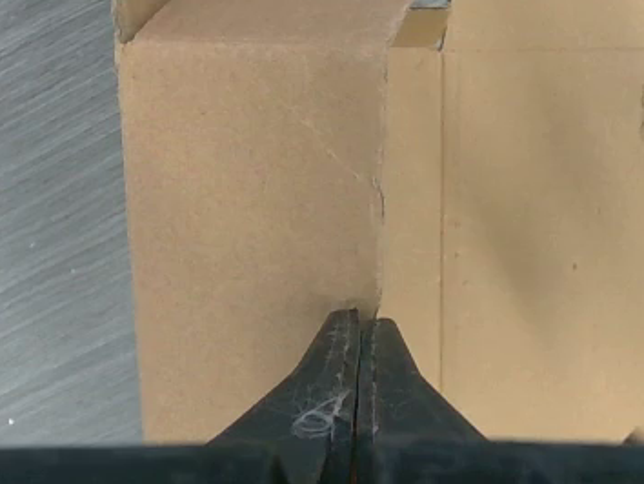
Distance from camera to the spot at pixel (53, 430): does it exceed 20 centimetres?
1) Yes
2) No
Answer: 1
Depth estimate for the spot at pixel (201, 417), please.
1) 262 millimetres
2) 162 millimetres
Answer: 2
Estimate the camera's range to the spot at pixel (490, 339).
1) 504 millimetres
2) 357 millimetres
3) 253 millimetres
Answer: 2
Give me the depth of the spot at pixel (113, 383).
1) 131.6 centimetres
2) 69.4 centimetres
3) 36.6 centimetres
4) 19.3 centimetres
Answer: 3
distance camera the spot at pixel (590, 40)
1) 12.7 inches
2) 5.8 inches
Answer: 1
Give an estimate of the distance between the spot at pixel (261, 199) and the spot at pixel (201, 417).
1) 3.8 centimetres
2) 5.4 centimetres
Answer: 2
